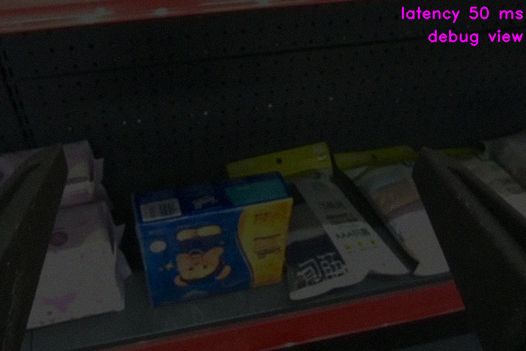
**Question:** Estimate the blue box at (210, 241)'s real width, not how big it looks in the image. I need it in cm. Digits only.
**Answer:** 16.1

